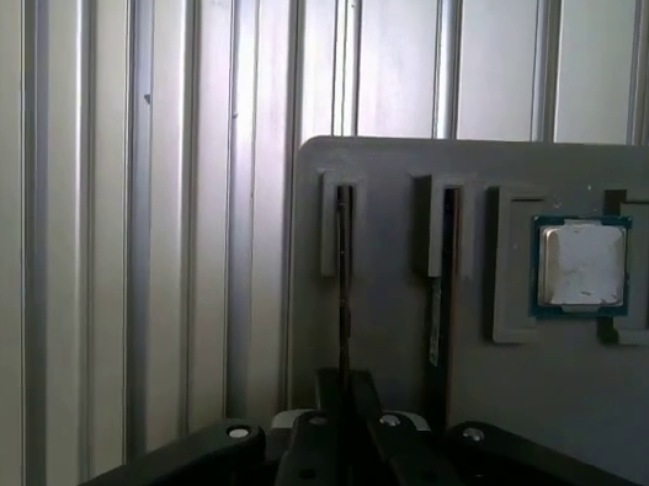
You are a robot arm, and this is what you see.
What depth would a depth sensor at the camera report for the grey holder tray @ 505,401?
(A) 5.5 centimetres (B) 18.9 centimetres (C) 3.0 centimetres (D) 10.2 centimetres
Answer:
B
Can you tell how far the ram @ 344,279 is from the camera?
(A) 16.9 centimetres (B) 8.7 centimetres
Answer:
A
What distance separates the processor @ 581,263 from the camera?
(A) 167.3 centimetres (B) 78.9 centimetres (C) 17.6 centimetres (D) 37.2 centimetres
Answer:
C
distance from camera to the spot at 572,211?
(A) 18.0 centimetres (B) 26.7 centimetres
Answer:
A
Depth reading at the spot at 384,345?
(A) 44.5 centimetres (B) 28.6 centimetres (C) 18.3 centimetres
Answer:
C
